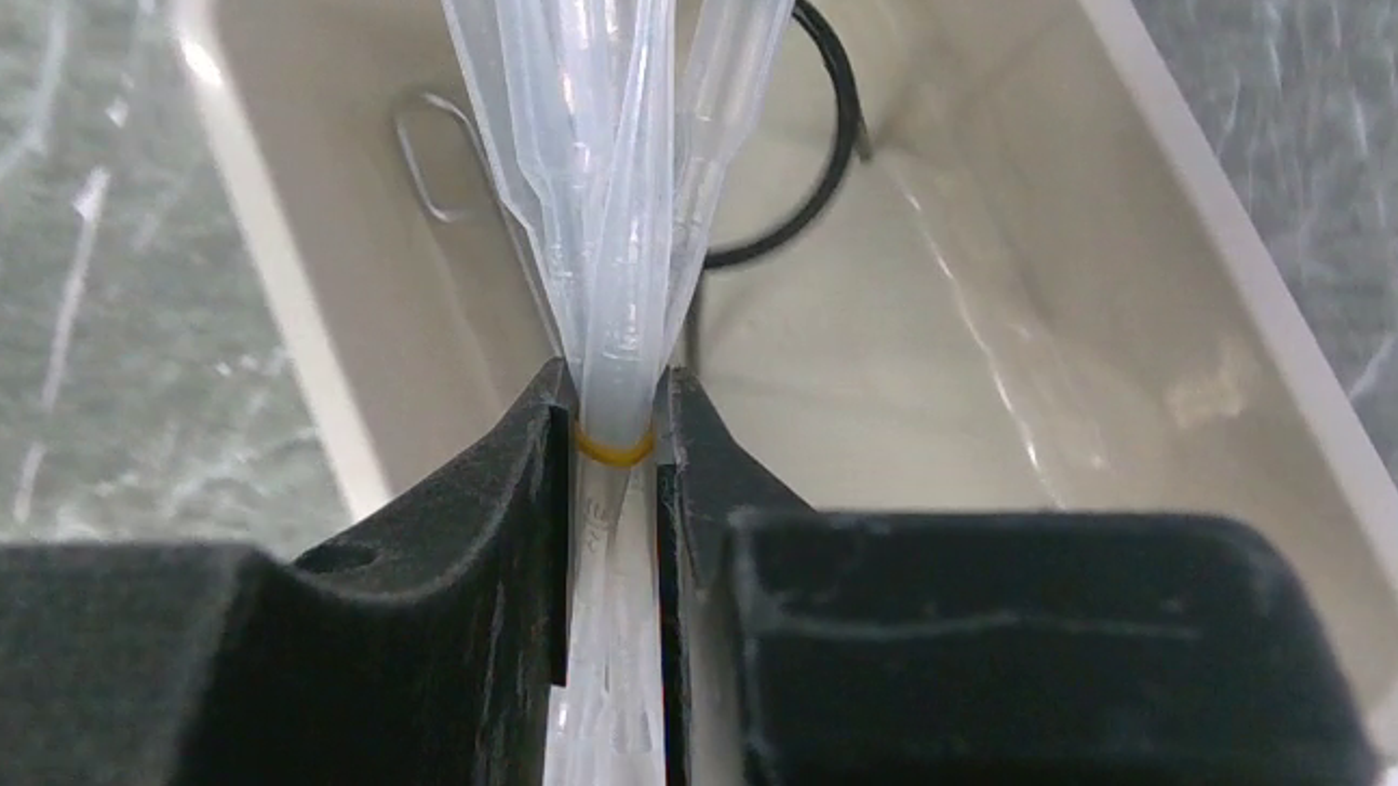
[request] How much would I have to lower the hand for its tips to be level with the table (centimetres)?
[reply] 21.1 centimetres
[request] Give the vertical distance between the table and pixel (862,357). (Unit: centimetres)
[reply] 0.0 centimetres
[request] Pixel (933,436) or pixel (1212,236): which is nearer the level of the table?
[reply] pixel (933,436)
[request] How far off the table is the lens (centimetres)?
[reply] 36.1 centimetres
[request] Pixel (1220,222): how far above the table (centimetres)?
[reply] 14.7 centimetres
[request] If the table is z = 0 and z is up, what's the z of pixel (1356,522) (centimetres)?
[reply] 14.6 centimetres
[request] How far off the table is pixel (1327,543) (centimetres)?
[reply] 13.8 centimetres
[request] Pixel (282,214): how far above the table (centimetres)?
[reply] 14.5 centimetres
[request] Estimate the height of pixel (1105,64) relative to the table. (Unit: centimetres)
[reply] 14.2 centimetres
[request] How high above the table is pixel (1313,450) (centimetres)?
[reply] 14.5 centimetres
